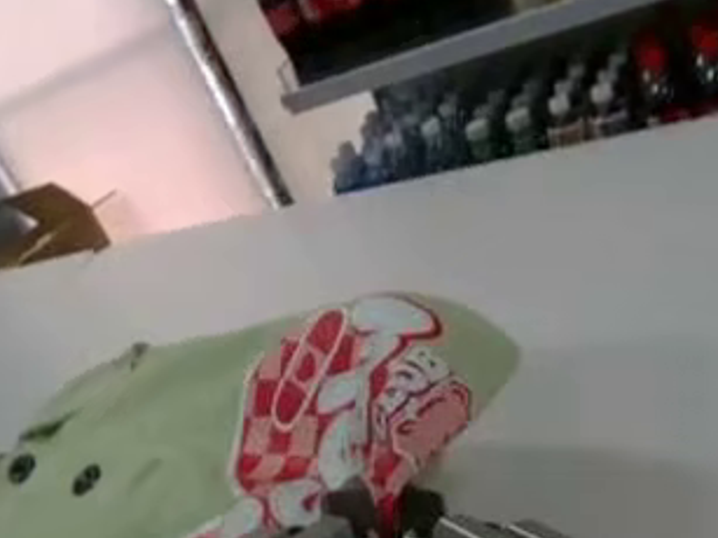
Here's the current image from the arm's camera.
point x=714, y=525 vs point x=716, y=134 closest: point x=714, y=525
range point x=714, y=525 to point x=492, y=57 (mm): 1345
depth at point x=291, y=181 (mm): 2385
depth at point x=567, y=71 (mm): 1351
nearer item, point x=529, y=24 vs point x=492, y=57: point x=529, y=24
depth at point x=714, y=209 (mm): 350
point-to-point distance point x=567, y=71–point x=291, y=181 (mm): 1178
